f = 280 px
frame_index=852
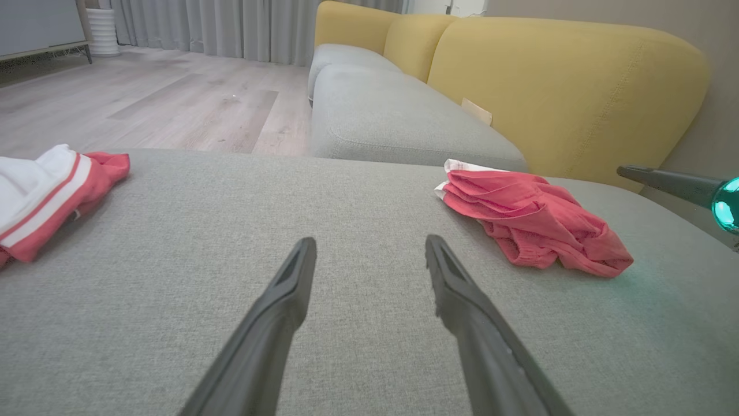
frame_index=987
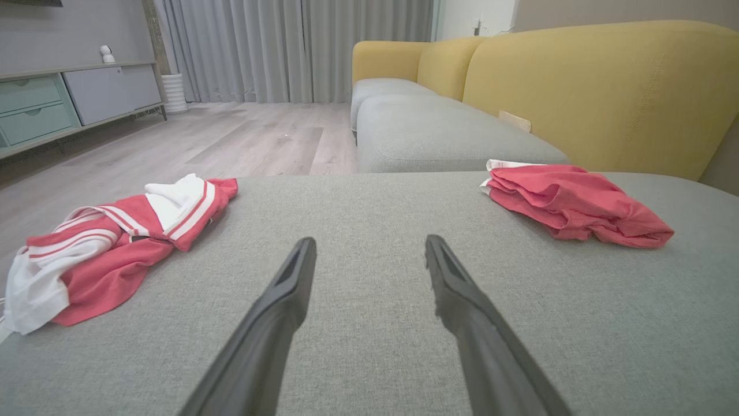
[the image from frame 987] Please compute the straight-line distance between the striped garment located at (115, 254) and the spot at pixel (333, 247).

Around 209 mm, point to point.

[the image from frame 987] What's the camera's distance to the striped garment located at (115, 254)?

Depth: 262 mm.

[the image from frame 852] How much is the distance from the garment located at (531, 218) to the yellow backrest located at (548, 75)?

Around 731 mm, point to point.

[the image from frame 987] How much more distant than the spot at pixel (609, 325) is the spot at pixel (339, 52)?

by 3183 mm

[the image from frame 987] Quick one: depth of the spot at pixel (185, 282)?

Roughly 263 mm from the viewpoint.

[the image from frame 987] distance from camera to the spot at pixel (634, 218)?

Depth: 297 mm.

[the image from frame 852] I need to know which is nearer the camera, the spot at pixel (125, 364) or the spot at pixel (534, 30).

Going with the spot at pixel (125, 364).

